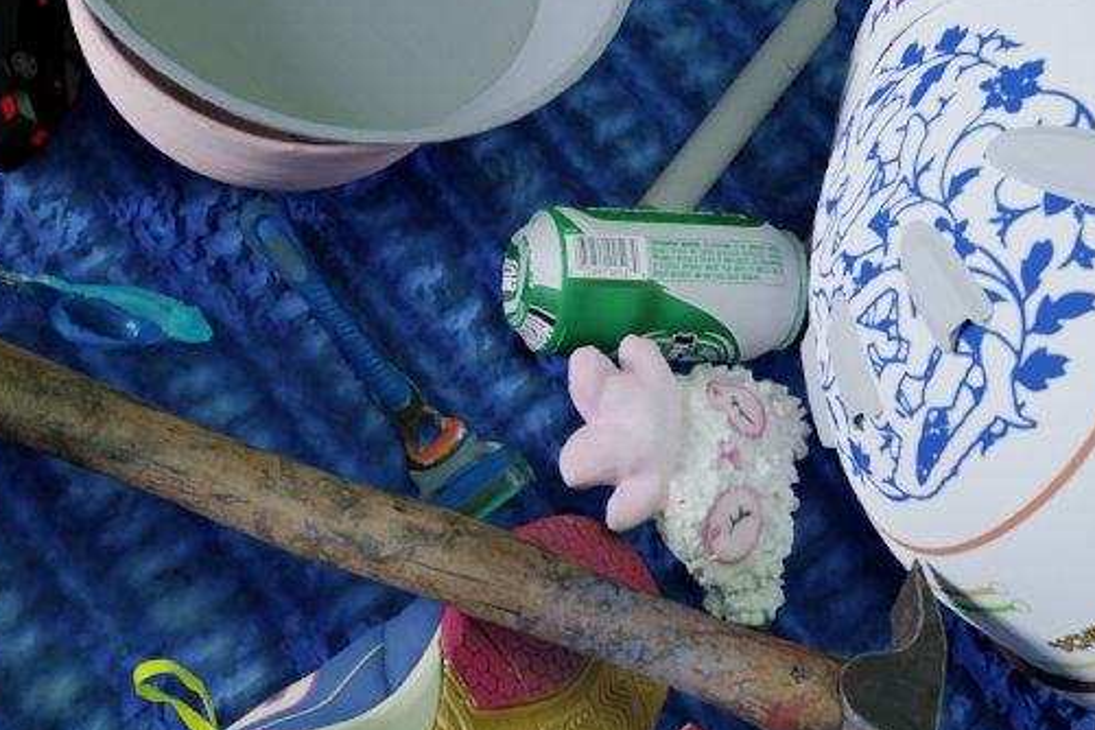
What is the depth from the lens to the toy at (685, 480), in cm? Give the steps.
Opposite edges: (729, 365), (729, 621)
True size parallel to the image plane ≈ 8.8 cm
Size in pixels = 621 - 365 = 256 px
Focal length ≈ 2010 px
Depth = focal length · true size / size in pixels = 2010 · 8.8 / 256 = 69.1 cm
